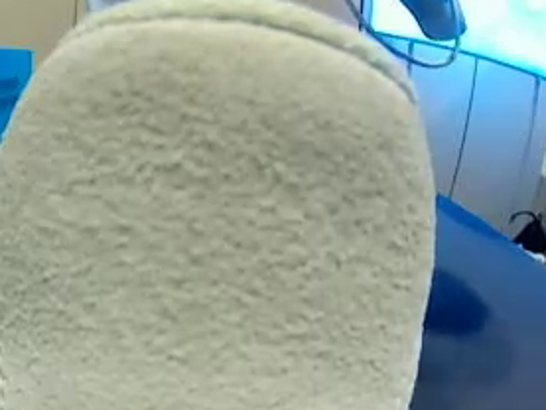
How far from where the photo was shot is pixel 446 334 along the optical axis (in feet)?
0.747

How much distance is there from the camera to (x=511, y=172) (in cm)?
246.2

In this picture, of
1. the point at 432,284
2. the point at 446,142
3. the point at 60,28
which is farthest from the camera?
the point at 446,142

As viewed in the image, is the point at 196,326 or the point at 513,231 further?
the point at 513,231

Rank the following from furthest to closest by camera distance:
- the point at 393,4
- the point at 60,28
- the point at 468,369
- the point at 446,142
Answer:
the point at 446,142
the point at 60,28
the point at 393,4
the point at 468,369

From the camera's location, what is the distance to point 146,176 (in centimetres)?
4.1

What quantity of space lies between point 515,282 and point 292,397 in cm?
36.0

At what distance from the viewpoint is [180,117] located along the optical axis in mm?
41

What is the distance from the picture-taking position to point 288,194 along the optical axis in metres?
0.044

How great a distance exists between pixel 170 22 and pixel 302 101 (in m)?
0.017

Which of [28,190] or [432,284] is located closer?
[28,190]

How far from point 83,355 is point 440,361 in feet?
0.672

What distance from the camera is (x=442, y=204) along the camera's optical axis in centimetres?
53.5

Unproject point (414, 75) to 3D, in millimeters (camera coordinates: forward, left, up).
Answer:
(2219, -839, 734)

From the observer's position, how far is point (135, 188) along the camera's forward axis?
4.1 centimetres

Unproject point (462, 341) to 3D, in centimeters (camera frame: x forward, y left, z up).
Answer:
(22.1, -11.7, -7.5)

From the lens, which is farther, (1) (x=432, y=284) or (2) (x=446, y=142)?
(2) (x=446, y=142)

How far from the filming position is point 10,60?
49.7 cm

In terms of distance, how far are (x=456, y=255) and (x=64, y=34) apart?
2444 mm

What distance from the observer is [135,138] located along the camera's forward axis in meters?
0.040

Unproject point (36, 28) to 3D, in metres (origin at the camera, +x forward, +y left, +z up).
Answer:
(2.067, 1.341, 1.124)

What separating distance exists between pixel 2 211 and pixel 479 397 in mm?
214
